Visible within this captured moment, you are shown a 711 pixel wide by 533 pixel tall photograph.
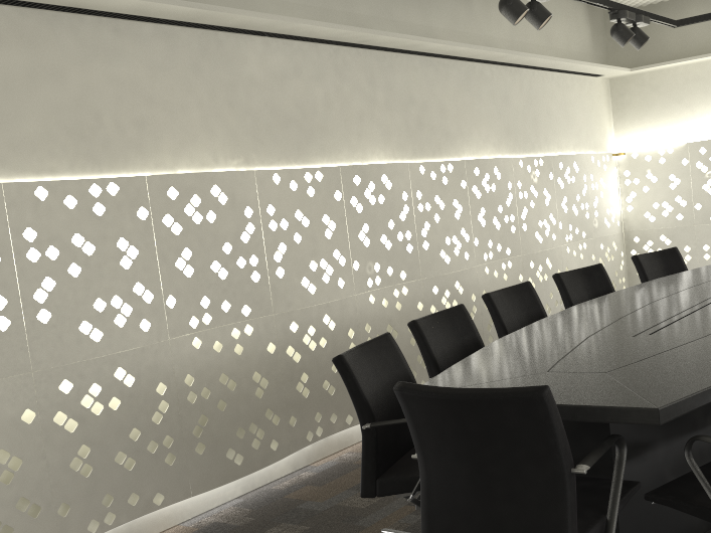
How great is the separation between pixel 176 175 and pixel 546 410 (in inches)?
86.0

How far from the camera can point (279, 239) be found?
13.5 feet

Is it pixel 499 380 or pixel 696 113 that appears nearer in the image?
pixel 499 380

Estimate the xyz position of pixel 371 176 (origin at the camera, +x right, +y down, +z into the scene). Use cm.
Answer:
(9, -47, 465)

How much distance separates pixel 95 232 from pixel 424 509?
1.78m

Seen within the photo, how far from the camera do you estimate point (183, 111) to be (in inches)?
150

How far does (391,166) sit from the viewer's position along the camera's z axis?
4.79 m

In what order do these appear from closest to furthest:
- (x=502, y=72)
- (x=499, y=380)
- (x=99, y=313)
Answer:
1. (x=499, y=380)
2. (x=99, y=313)
3. (x=502, y=72)

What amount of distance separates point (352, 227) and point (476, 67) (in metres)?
1.75

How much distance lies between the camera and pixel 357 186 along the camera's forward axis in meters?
4.57

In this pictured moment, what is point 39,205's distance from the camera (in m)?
3.21

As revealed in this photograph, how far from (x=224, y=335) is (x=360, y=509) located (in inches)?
37.1

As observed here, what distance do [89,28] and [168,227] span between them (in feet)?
2.63

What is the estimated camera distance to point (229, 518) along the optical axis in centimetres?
364

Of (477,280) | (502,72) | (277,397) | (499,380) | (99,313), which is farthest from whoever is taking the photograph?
(502,72)

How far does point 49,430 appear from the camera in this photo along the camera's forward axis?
3175 mm

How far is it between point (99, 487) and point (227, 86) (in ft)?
5.86

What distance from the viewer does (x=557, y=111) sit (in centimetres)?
657

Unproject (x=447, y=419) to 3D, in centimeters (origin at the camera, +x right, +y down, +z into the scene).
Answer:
(22, 36, 208)

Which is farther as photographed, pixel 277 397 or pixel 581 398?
pixel 277 397

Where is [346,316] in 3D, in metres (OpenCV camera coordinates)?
(-0.04, 0.25, 4.45)

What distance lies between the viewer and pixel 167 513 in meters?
3.62

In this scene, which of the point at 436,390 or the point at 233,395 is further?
the point at 233,395
